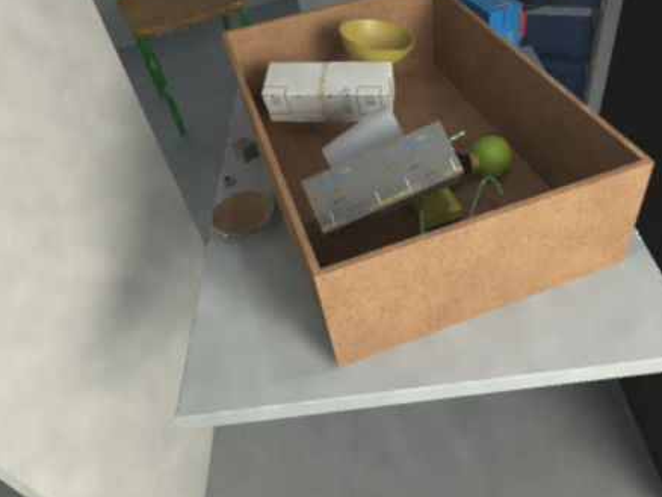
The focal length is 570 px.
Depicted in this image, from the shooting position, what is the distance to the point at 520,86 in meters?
0.820

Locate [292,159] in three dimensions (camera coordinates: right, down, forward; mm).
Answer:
(-65, -154, 981)

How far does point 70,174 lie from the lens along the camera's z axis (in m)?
0.945

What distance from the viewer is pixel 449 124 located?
98.3cm

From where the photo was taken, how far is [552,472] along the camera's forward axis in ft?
4.135

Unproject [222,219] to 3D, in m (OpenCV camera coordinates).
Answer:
(-0.164, -0.045, 0.892)

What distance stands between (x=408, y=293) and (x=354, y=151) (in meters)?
0.253

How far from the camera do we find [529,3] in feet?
5.419

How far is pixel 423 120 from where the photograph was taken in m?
1.003

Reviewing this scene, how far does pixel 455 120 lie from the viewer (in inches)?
38.94

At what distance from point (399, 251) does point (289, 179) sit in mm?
410

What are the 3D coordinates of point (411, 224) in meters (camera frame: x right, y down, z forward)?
(0.120, -0.036, 0.830)

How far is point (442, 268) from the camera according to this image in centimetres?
61.8

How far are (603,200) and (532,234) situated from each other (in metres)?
0.092

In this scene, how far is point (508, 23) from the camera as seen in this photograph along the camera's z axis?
90.6cm

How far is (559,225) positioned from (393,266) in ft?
0.675

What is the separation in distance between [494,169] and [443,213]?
0.378ft
